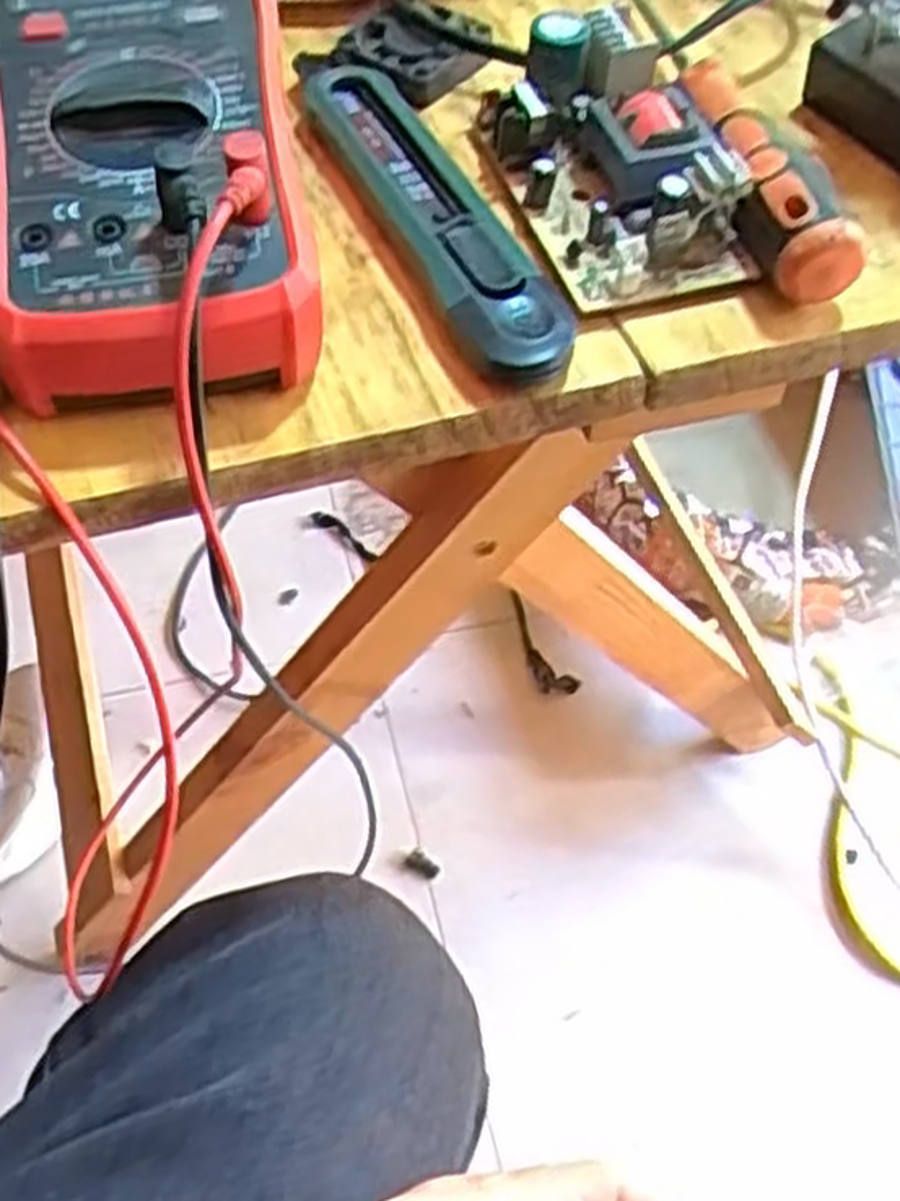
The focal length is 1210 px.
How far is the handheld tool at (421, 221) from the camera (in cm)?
36.0
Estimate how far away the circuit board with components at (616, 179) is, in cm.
35.5
